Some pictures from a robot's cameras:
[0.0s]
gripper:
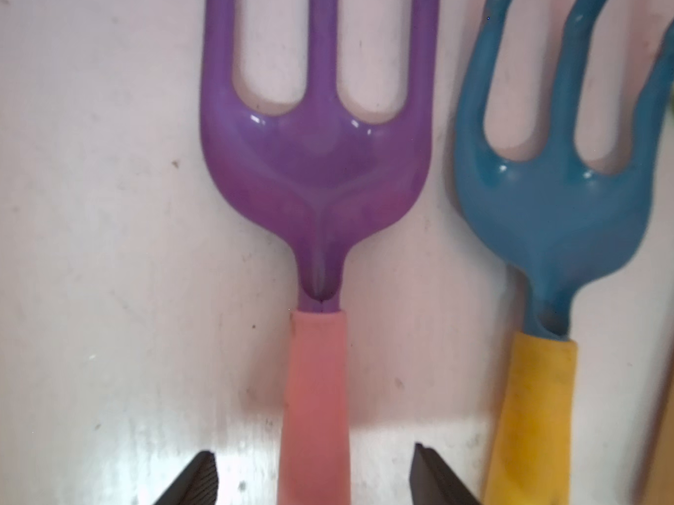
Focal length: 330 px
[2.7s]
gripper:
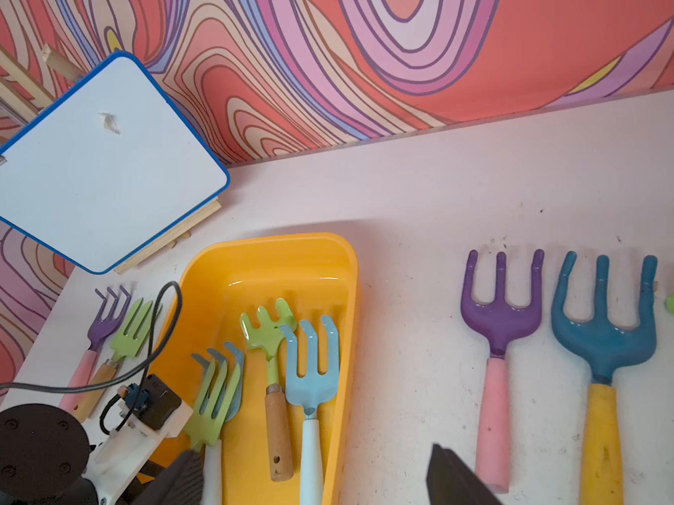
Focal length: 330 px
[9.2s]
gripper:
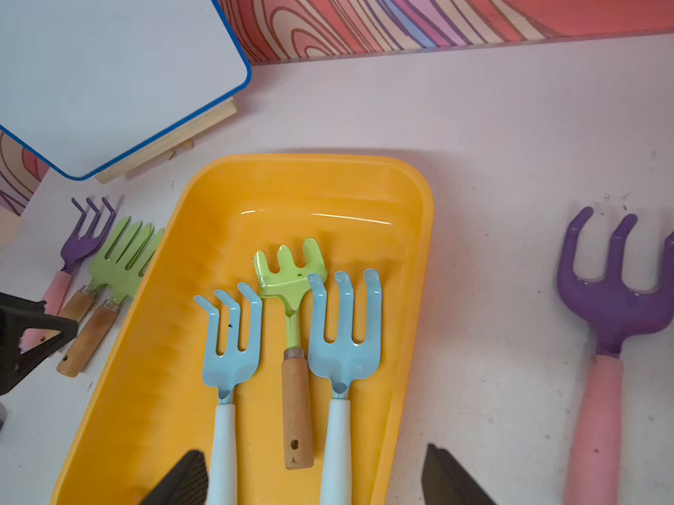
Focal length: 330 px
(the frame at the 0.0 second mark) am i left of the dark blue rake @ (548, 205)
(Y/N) Y
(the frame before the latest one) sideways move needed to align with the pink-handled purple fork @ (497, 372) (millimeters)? 161 to the right
